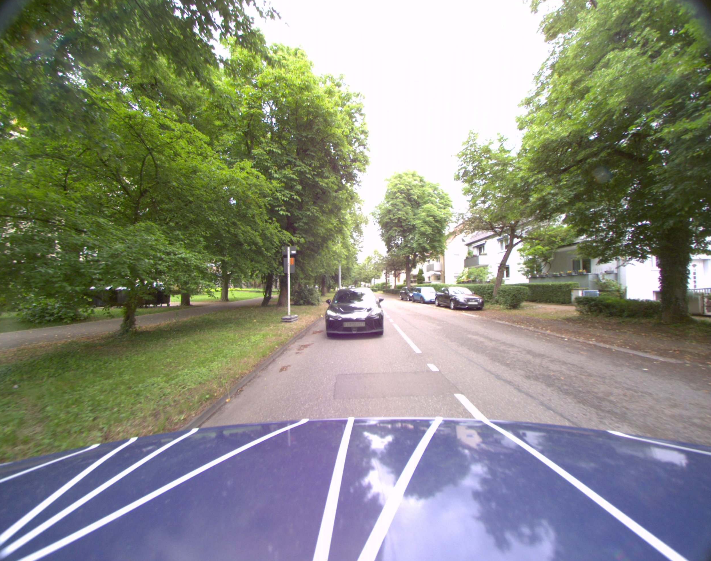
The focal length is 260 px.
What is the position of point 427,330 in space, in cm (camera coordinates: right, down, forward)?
(260, 182, 940)

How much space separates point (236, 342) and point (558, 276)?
67.3ft

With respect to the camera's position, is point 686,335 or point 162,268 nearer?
point 162,268

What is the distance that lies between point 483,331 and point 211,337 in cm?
887

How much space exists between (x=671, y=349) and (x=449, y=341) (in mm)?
5142

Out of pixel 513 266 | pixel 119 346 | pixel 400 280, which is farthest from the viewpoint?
pixel 400 280

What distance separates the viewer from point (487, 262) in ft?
95.8

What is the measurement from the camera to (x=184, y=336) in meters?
7.92

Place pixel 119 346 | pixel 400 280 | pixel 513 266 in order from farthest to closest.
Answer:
pixel 400 280 > pixel 513 266 > pixel 119 346

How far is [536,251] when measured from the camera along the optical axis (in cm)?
1990

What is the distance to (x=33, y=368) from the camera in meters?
4.66

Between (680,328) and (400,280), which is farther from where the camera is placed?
(400,280)

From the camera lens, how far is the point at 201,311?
50.9 feet

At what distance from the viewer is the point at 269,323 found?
1047 centimetres

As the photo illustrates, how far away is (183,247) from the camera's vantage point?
5951mm

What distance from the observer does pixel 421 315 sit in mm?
14259

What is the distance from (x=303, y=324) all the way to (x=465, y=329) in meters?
6.21

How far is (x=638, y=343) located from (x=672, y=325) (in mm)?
1622

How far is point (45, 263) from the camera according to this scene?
3466 mm

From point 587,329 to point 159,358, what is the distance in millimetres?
12926

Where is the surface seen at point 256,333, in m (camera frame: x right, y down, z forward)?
(-3.32, 1.76, 8.60)

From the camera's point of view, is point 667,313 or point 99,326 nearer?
point 667,313

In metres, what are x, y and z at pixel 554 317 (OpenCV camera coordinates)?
(9.34, 1.74, 12.33)
